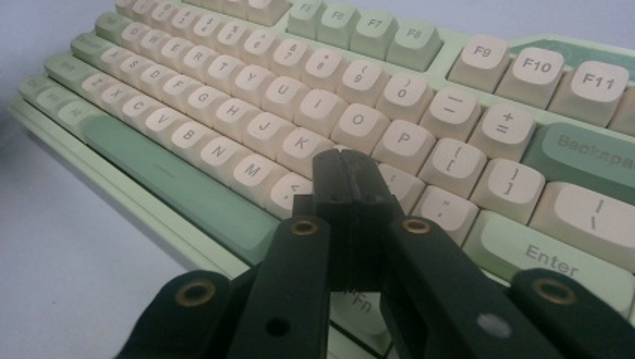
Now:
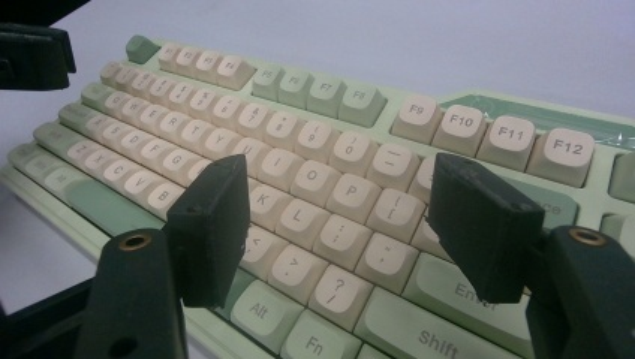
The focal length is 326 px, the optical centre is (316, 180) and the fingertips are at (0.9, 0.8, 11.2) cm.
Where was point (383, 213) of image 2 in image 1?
[441, 164]
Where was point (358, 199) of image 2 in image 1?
[412, 148]
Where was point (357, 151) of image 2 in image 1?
[411, 95]
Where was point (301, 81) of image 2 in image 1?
[346, 16]
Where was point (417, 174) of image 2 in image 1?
[480, 124]
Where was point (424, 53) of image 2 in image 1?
out of view
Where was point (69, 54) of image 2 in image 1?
out of view
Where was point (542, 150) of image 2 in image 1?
[632, 104]
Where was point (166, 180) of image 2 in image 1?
[190, 118]
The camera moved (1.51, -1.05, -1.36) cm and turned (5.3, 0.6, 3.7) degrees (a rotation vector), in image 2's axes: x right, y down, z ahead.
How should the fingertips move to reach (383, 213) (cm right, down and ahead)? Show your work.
Same point in image 1: (441, 164)
Lens distortion: small
With the camera's turn undone = (441, 164) rotated by (-5.3, -0.6, -3.7) degrees = (437, 186)
Shift in x = 437 - 383 = 54 px
Pixels from centre = 437 - 316 = 121 px
Depth = (focal length * move right - pixels from centre * move ahead) / shift = (326 * 1.51 - 121 * (-1.36)) / 54 = (492.26 - (-164.56)) / 54 = 656.82 / 54 = 12.2 cm
Right of the camera = (x - centre x) * depth / focal length = (383 - 316) * 12.2 / 326 = 2.5 cm
Down from the camera = (y - centre y) * depth / focal length = (213 - 180) * 12.2 / 326 = 1.2 cm
Offset = (right, down, depth) - fingertips = (2.5, 1.2, 12.2) - (0.9, 0.8, 11.2) = (1.6, 0.4, 1.0) cm
Between the fingers? maybe
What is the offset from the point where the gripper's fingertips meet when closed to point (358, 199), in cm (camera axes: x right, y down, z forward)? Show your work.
Same point in image 1: (412, 148)
Lens distortion: small
With the camera's turn undone = (412, 148) rotated by (-5.3, -0.6, -3.7) degrees = (407, 172)
Shift in x = 407 - 358 = 49 px
Pixels from centre = 407 - 316 = 91 px
Depth = (focal length * move right - pixels from centre * move ahead) / shift = (326 * 1.51 - 91 * (-1.36)) / 49 = (492.26 - (-123.76)) / 49 = 616.02 / 49 = 12.6 cm
Right of the camera = (x - centre x) * depth / focal length = (358 - 316) * 12.6 / 326 = 1.6 cm
Down from the camera = (y - centre y) * depth / focal length = (199 - 180) * 12.6 / 326 = 0.7 cm
Offset = (right, down, depth) - fingertips = (1.6, 0.7, 12.6) - (0.9, 0.8, 11.2) = (0.7, -0.1, 1.4) cm
Between the fingers? maybe
